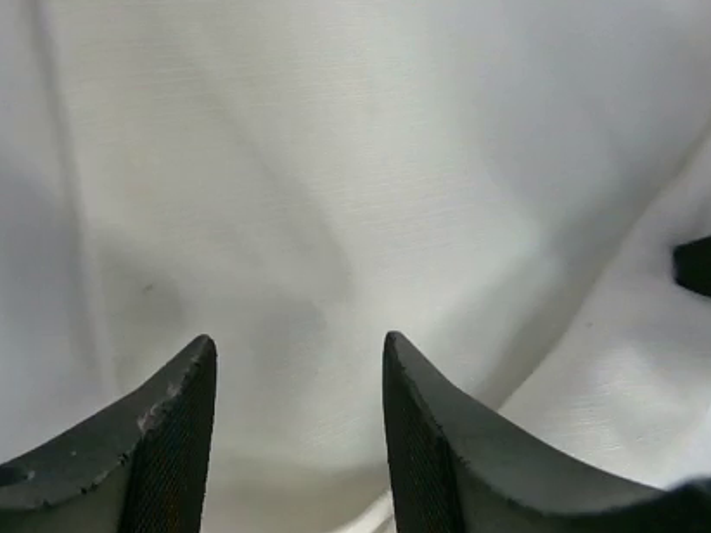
3D distance between the spot at (350,450) and the spot at (127,198): 8.9 centimetres
3D distance between the spot at (104,94) and the spot at (613,83): 13.9 centimetres
depth of the spot at (45,120): 13.0 centimetres
the spot at (284,433) range from camera: 17.1 centimetres
estimated 3D distance, the spot at (45,120) to the spot at (284,433): 9.3 centimetres
the spot at (142,525) distance from viewpoint: 7.8 centimetres
